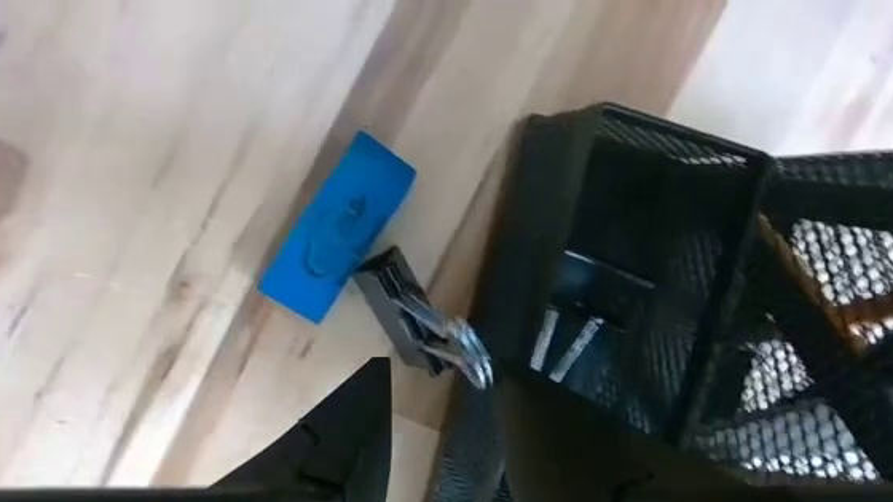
[request] Robot: what's my move to the blue block at (338, 227) in my own frame, on all axes?
[reply] It's 2.6 centimeters to the left, 2.4 centimeters up and 3.5 centimeters forward.
[request] In this image, is the small black clip at (420, 319) less than 7.1 centimeters from the tips of the fingers? True or false?
[reply] True
